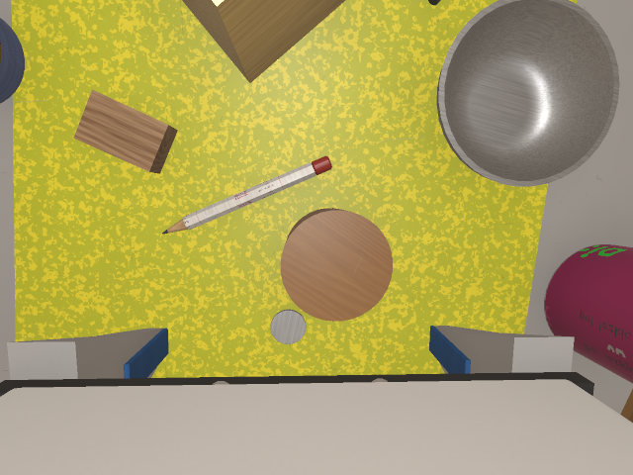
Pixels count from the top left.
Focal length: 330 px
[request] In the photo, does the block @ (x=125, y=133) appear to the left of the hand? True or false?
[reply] true
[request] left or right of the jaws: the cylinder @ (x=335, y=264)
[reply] right
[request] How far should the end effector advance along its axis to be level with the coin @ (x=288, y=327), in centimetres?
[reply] approx. 8.8 cm
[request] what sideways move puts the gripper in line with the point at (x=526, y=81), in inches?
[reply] right 5.3 in
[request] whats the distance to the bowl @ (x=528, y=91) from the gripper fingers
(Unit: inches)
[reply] approx. 7.8 in
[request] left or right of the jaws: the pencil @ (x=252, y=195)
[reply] left
